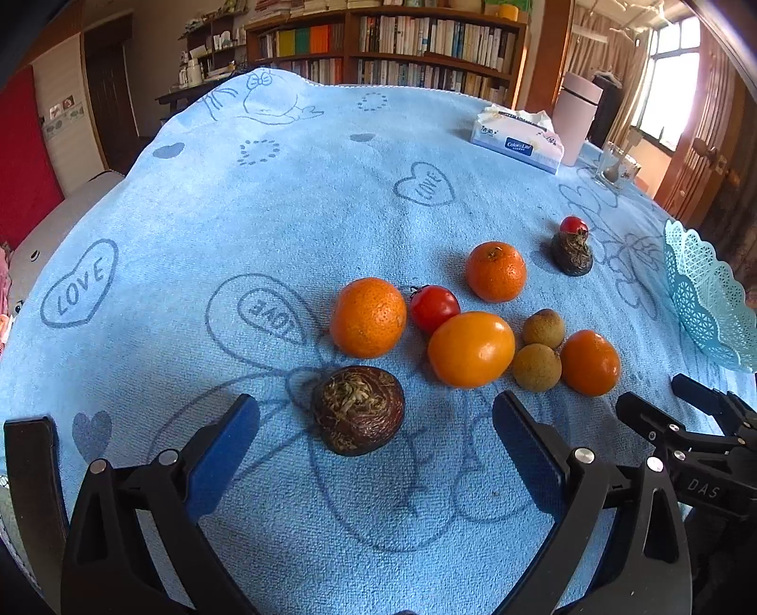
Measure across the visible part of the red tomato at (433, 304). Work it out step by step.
Actual size: about 2.5 cm
Opposite edges: (412, 320), (451, 292)
Size in the image = sqrt((451 - 412)^2 + (320 - 292)^2) = 48 px
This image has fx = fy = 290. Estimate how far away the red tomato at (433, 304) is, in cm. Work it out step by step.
Distance from the camera = focal length * actual size / size in the image = 290 * 2.5 / 48 = 15.1 cm
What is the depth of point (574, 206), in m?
0.265
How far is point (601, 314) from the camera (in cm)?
17.5
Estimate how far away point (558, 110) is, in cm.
30.3
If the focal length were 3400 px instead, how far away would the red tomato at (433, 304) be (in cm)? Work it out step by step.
Distance from the camera = focal length * actual size / size in the image = 3400 * 2.5 / 48 = 177.1 cm
